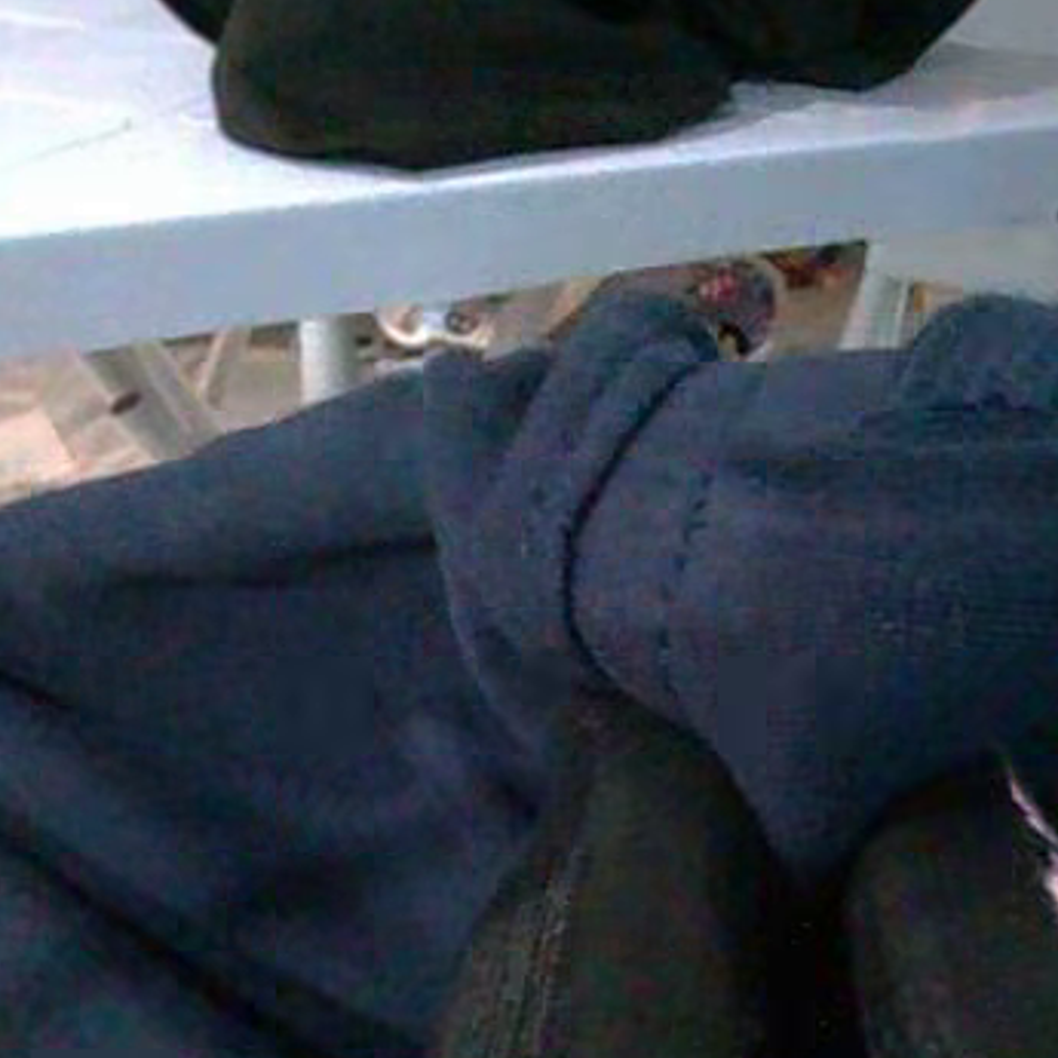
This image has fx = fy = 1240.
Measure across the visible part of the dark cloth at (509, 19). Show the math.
Real size ≈ 34.1 cm
Edge pixels: (185, 19), (952, 19)
Size in the image = 952 − 185 = 767 px
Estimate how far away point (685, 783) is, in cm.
6.7
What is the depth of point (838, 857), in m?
0.068
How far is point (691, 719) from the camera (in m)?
0.070
